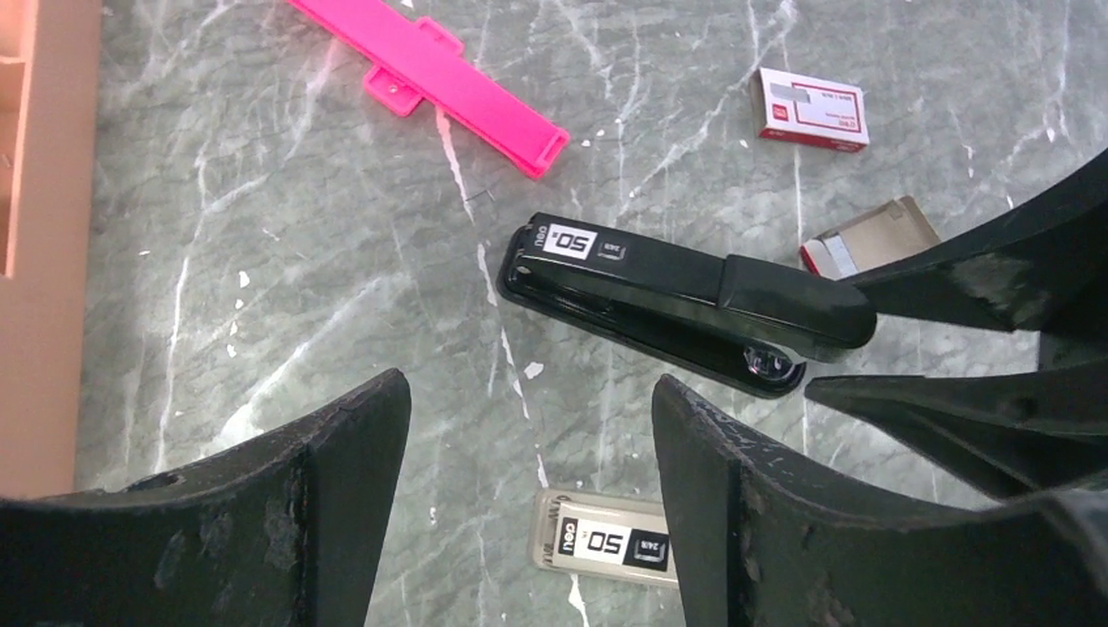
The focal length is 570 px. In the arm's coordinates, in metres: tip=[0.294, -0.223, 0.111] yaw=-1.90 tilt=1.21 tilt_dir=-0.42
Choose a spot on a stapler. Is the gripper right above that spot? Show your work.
Stapler: at (736, 316)
Spot straight below the gripper: (481, 426)
Error right in the picture ≈ 0.086 m
Error up in the picture ≈ 0.037 m
Picture right, in the arm's axes = (cos(yaw), sin(yaw)) = (cos(-1.90), sin(-1.90)) = (-0.323, -0.946)
Picture up, in the arm's axes = (-sin(yaw), cos(yaw)) = (0.946, -0.323)
Move = error right × picture right + error up × picture up = 0.086 × (-0.323, -0.946) + 0.037 × (0.946, -0.323) = (0.007, -0.093) m
Target = tip + move = (0.294, -0.223) + (0.007, -0.093) = (0.301, -0.316) m
Length of the move = √(0.007² + (-0.093)²) = 0.093 m
Lined up (within 0.02 m)? 0.093 ≥ 0.02, so no
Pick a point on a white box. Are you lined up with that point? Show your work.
White box: at (809, 110)
Spot straight below the gripper: (481, 426)
Error right in the picture ≈ 0.174 m
Error up in the picture ≈ 0.181 m
Picture right, in the arm's axes = (cos(yaw), sin(yaw)) = (cos(-1.90), sin(-1.90)) = (-0.323, -0.946)
Picture up, in the arm's axes = (-sin(yaw), cos(yaw)) = (0.946, -0.323)
Move = error right × picture right + error up × picture up = 0.174 × (-0.323, -0.946) + 0.181 × (0.946, -0.323) = (0.115, -0.223) m
Target = tip + move = (0.294, -0.223) + (0.115, -0.223) = (0.409, -0.446) m
Length of the move = √(0.115² + (-0.223)²) = 0.251 m
Lined up (within 0.02 m)? 0.251 ≥ 0.02, so no
